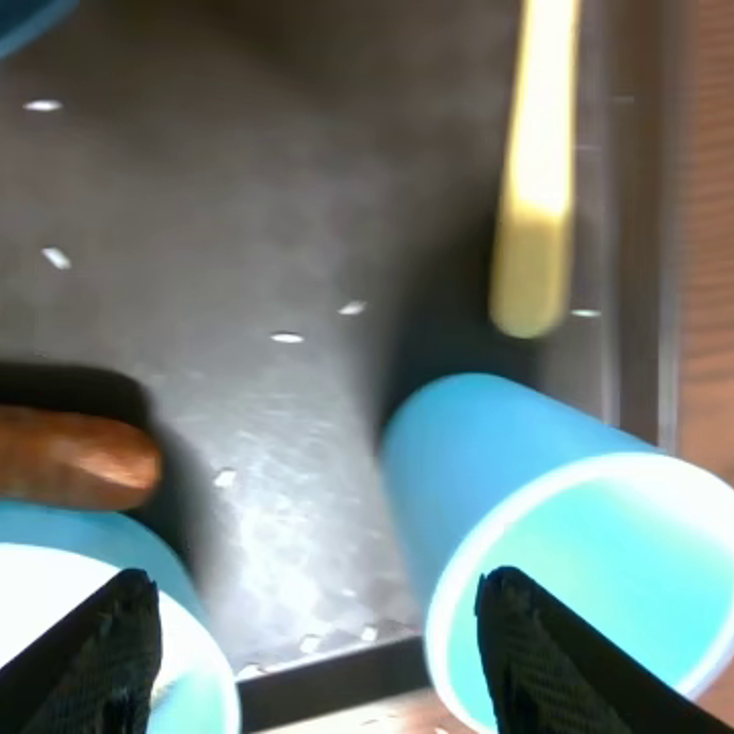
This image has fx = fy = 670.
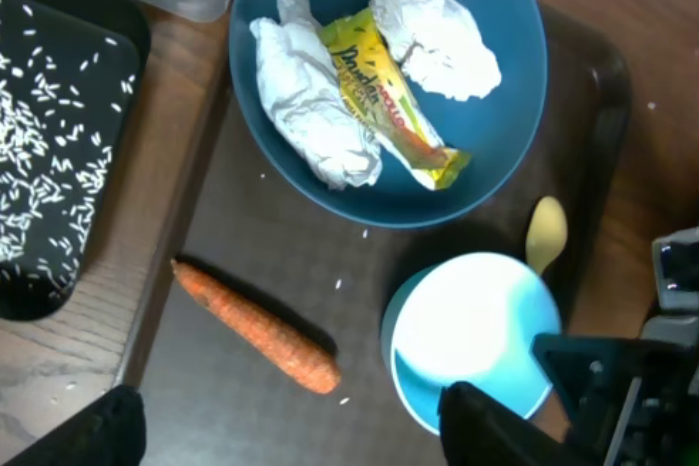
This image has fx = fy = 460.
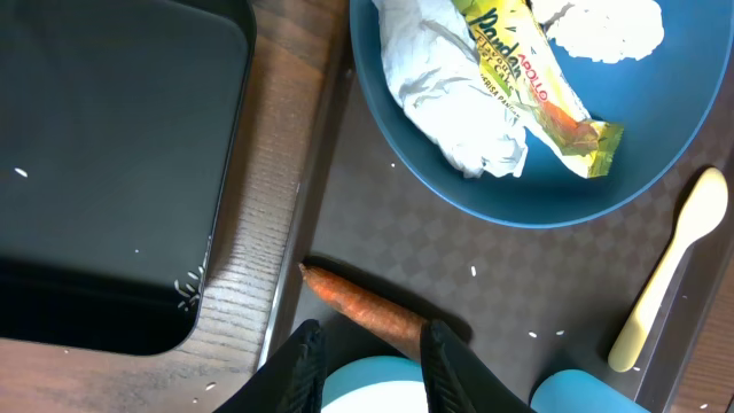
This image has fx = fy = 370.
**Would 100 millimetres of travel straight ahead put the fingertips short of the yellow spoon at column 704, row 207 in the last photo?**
yes

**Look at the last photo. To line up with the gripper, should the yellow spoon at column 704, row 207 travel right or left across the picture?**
left

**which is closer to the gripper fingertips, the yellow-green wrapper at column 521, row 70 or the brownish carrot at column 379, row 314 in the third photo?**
brownish carrot

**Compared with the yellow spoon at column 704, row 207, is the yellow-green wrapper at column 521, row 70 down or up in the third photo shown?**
up

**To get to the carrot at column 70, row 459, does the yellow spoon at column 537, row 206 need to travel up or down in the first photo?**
down

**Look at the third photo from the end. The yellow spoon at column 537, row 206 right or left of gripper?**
right

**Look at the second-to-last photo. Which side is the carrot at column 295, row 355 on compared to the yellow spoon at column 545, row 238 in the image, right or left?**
left

